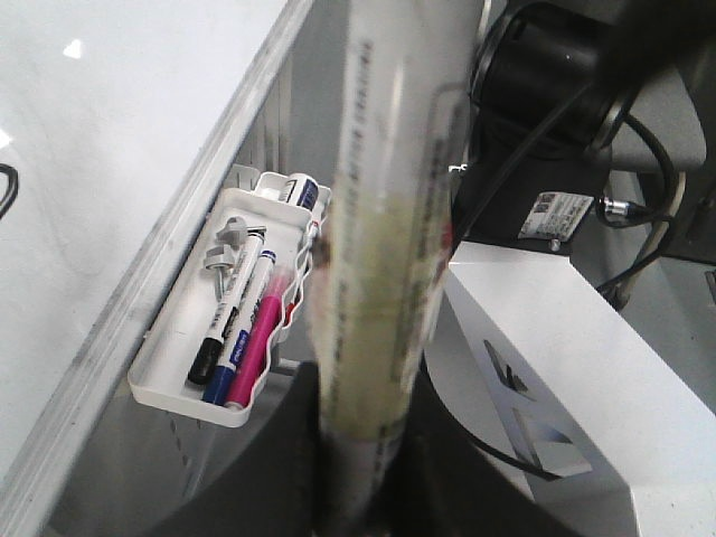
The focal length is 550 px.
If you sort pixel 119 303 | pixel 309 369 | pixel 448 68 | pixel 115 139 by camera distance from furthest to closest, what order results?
pixel 115 139, pixel 119 303, pixel 309 369, pixel 448 68

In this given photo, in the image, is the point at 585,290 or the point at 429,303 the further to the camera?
the point at 585,290

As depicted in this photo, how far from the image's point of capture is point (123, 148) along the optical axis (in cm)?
26.6

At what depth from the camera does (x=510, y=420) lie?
48.2 centimetres

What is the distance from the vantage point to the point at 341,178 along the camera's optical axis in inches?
3.00

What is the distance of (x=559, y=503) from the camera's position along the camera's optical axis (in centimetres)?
48.6

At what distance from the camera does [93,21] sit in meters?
0.270

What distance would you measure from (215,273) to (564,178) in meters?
0.281

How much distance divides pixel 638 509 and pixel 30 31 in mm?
478

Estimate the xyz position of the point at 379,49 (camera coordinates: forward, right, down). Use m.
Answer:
(0.066, 0.002, -0.023)

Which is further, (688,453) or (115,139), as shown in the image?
(688,453)

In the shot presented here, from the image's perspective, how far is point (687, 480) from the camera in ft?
1.364

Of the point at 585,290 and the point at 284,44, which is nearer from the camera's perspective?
the point at 284,44

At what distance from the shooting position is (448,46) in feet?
0.212

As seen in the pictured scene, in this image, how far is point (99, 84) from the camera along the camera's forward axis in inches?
10.36

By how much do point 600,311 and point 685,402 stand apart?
0.093m

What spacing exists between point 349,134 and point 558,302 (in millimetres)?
398

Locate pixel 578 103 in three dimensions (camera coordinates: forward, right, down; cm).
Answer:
(33.4, 13.2, -8.6)

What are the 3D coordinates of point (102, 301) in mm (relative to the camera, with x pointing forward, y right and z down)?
(236, -109, 24)

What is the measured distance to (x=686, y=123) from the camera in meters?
1.160

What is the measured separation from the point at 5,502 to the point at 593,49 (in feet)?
1.162

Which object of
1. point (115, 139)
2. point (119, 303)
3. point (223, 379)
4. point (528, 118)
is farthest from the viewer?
point (223, 379)

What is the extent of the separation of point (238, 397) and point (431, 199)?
35.1cm
